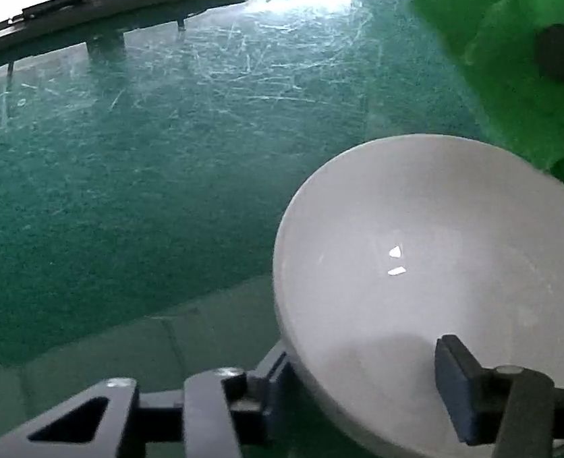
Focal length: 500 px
Figure out whether point (562, 343) or point (113, 317) is nearer the camera.
Answer:
Point (562, 343).
Taking depth into account, what's the distance between point (562, 343) and point (222, 446)?
Answer:
Somewhere around 11.2 cm.
Tell me how far into the scene point (149, 83) sits, measured from the camera.
Answer:
The depth is 26.6 cm.
